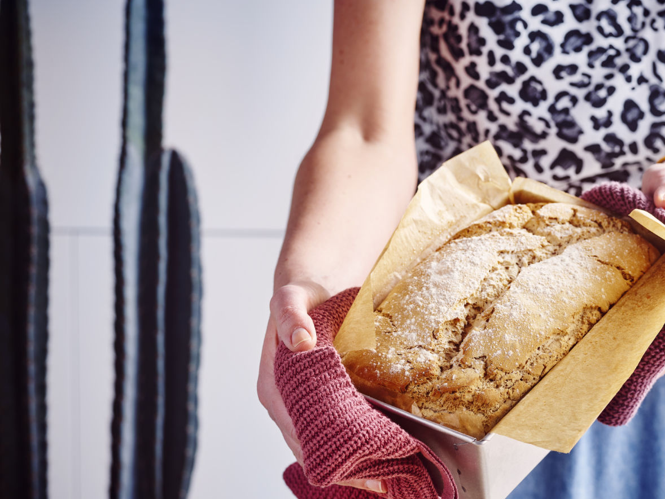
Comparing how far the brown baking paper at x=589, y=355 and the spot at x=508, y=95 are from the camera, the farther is the spot at x=508, y=95.
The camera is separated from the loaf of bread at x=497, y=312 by 616 millimetres.
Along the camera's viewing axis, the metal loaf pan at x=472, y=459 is 542 millimetres out.
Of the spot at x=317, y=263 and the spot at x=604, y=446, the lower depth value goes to the spot at x=317, y=263.
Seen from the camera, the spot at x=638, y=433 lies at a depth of 980 millimetres.
